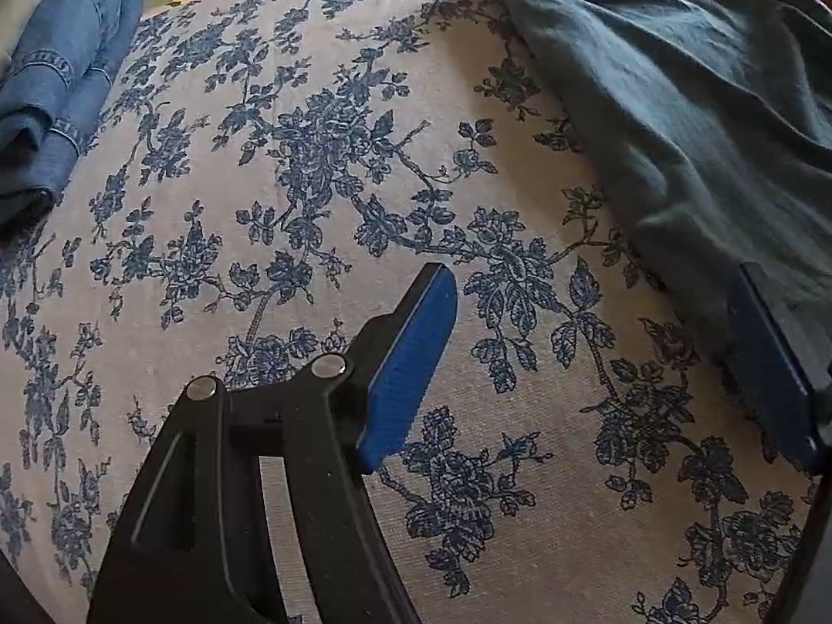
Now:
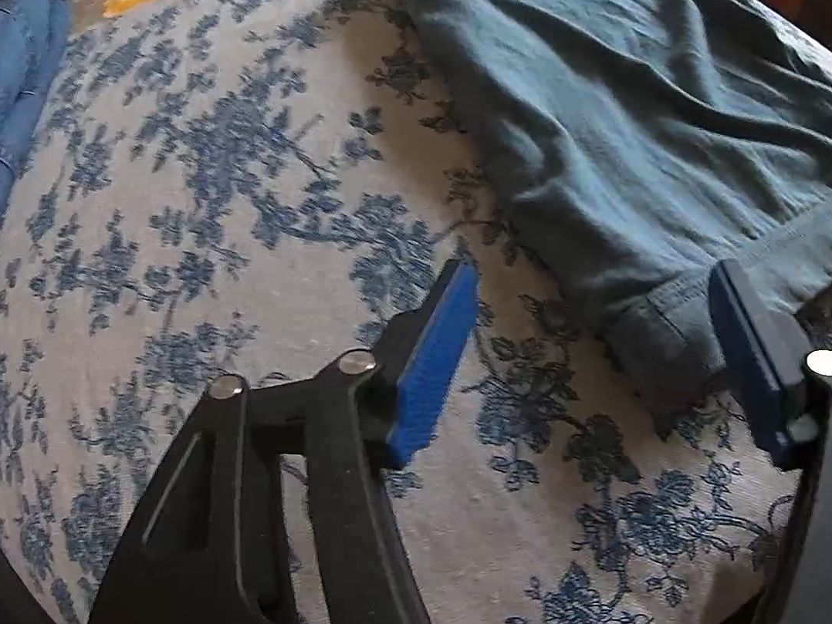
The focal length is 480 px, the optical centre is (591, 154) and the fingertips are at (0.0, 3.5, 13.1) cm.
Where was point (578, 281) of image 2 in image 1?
[698, 308]
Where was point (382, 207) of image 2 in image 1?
[497, 221]
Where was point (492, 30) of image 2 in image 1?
[607, 50]
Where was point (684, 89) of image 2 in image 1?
[790, 123]
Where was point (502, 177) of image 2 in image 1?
[623, 200]
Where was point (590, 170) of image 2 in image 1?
[711, 198]
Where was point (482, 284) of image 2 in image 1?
[603, 305]
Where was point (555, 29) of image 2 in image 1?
[665, 54]
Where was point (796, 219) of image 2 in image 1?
out of view
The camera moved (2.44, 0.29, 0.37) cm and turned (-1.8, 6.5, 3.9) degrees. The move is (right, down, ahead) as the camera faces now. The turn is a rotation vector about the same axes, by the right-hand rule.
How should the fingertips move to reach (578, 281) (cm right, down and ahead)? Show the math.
Same point in image 1: (698, 308)
Lens distortion: too large to triangulate
Estimated depth ≈ 13.8 cm
Right of the camera = (x − centre x) × depth ÷ focal length = (578 − 591) × 13.8 ÷ 480 = -0.4 cm
Down from the camera = (y − centre y) × depth ÷ focal length = (281 − 154) × 13.8 ÷ 480 = 3.7 cm
From the fingertips = (right, down, depth) − fingertips = (-0.4, 3.7, 13.8) − (0.0, 3.5, 13.1) = (-0.4, 0.2, 0.7) cm
Would closing now pinch that exact spot? maybe
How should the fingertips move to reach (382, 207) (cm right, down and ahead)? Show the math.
Same point in image 1: (497, 221)
Lens distortion: too large to triangulate
Estimated depth ≈ 15.9 cm
Right of the camera ≈ -7.5 cm
Down from the camera ≈ 1.9 cm
From the fingertips = (right, down, depth) − fingertips = (-7.5, 1.9, 15.9) − (0.0, 3.5, 13.1) = (-7.5, -1.6, 2.8) cm
Would closing now pinch that exact spot? no
